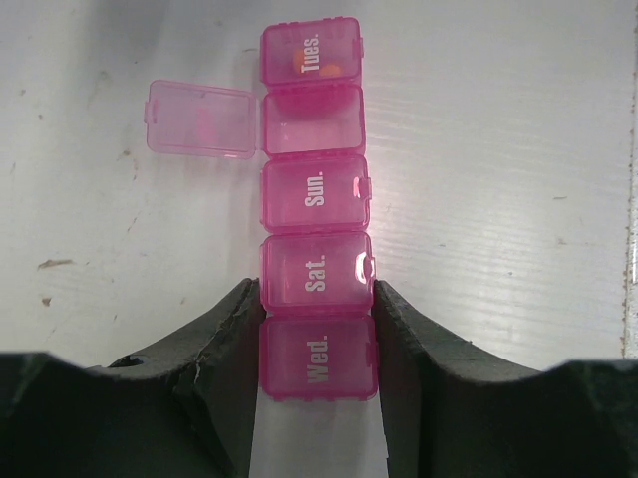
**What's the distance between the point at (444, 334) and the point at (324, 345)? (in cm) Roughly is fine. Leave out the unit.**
5

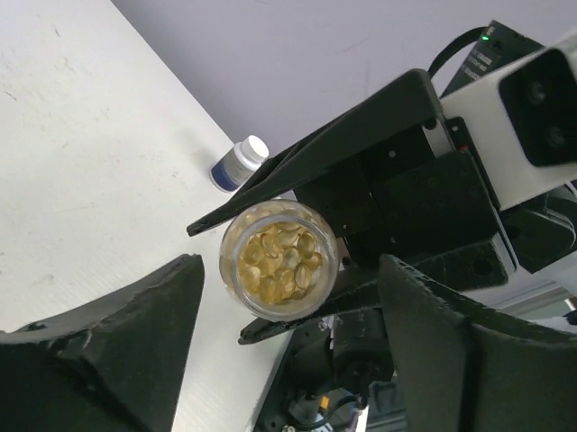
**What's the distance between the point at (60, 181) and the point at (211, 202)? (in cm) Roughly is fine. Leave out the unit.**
19

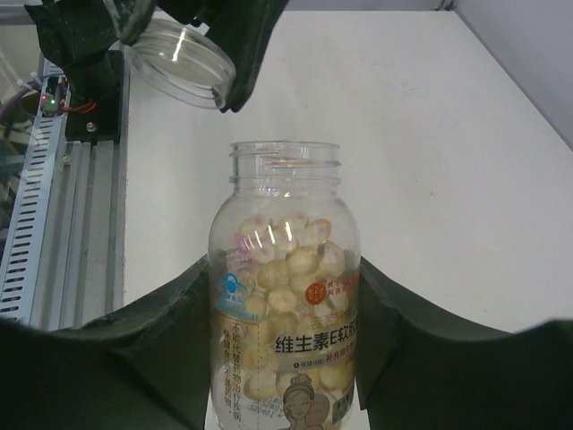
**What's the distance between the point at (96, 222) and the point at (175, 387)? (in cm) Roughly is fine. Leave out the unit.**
39

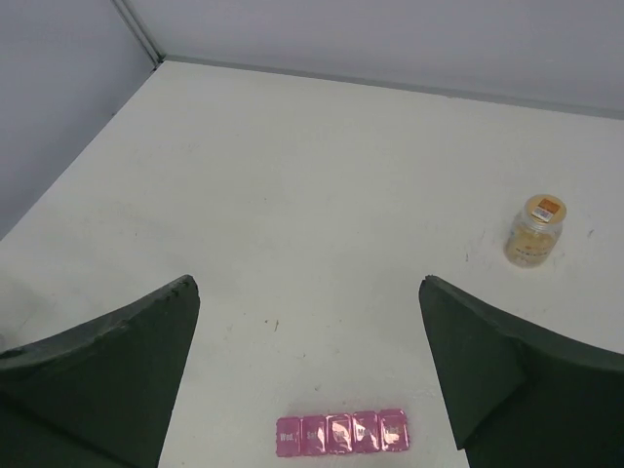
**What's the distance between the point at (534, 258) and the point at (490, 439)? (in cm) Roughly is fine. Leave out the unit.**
41

